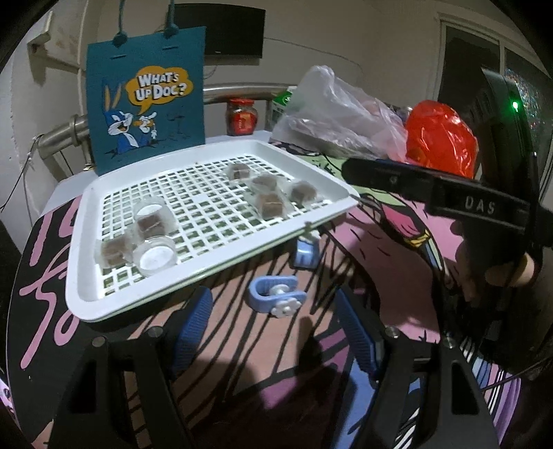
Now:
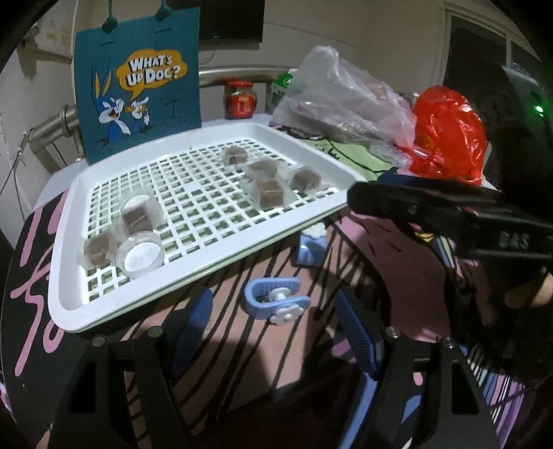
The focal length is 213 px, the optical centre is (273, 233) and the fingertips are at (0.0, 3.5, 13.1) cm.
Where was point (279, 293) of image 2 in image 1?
[279, 289]
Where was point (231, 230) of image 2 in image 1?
[236, 236]
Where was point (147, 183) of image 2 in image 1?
[157, 194]
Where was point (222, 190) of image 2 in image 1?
[227, 202]
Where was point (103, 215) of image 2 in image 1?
[116, 221]
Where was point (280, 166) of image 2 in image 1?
[280, 181]
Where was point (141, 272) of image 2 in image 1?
[156, 270]
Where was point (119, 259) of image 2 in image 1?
[135, 259]
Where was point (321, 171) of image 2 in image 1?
[317, 185]
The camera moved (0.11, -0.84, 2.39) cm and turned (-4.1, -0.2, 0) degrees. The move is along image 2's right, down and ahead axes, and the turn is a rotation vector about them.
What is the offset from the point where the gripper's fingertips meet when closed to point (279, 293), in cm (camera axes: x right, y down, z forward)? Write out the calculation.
In image 1: (279, 289)
Lens distortion: small
Corrected for the turn = (279, 289) rotated by (4.1, 0.2, 0) degrees = (280, 273)
Shift in y = 273 - 293 = -20 px
Pixels from centre = 273 - 233 = 40 px
Depth = (focal length * move down - pixels from centre * move ahead) / shift = (213 * (-0.84) - 40 * 2.39) / (-20) = (-178.92 - 95.6) / (-20) = -274.52 / (-20) = 13.7 cm
Right of the camera = (x - centre x) * depth / focal length = (279 - 273) * 13.7 / 213 = 0.4 cm
Down from the camera = (y - centre y) * depth / focal length = (293 - 233) * 13.7 / 213 = 3.9 cm
From the fingertips = (right, down, depth) - fingertips = (0.4, 3.9, 13.7) - (0.0, 3.5, 13.1) = (0.4, 0.4, 0.6) cm
Would closing now pinch that exact spot? maybe
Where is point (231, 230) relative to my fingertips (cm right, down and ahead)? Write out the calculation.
In image 1: (236, 236)
Lens distortion: small
Corrected for the turn = (236, 236) rotated by (4.1, 0.2, 0) degrees = (237, 221)
Shift in y = 221 - 230 = -9 px, too small to triangulate
Depth: about 17.9 cm
Right of the camera: about -3.7 cm
Down from the camera: about -0.2 cm
From the fingertips = (right, down, depth) - fingertips = (-3.7, -0.2, 17.9) - (0.0, 3.5, 13.1) = (-3.7, -3.7, 4.8) cm
Would closing now pinch that exact spot? no
